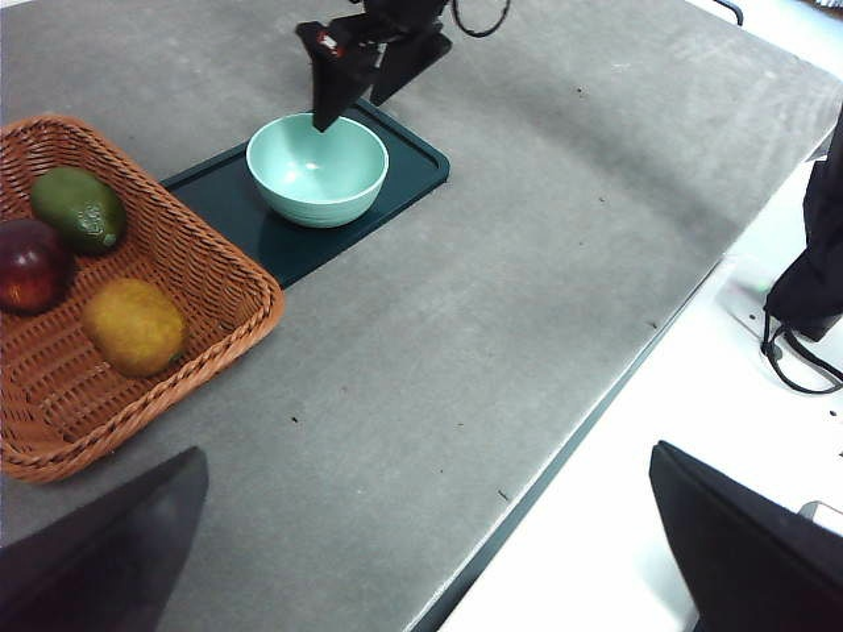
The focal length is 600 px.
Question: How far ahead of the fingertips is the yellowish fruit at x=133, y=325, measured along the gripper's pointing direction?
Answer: 266 millimeters

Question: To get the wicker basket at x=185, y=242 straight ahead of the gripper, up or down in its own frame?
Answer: down

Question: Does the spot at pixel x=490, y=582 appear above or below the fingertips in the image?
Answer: below

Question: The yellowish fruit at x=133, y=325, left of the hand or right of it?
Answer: left

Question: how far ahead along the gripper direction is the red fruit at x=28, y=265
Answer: 291 millimeters

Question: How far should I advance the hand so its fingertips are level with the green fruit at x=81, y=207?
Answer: 341 millimeters

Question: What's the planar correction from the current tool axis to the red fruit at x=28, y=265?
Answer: 276 millimeters to the left; 40 millimeters down

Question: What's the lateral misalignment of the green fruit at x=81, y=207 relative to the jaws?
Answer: 261 millimeters to the left

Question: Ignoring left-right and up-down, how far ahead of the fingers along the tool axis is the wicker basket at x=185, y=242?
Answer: 339 millimeters

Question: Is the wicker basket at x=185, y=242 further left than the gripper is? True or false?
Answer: true

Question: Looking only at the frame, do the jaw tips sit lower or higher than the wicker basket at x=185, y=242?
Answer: lower

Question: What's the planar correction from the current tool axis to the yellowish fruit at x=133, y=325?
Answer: 198 millimeters to the left; 74 millimeters down

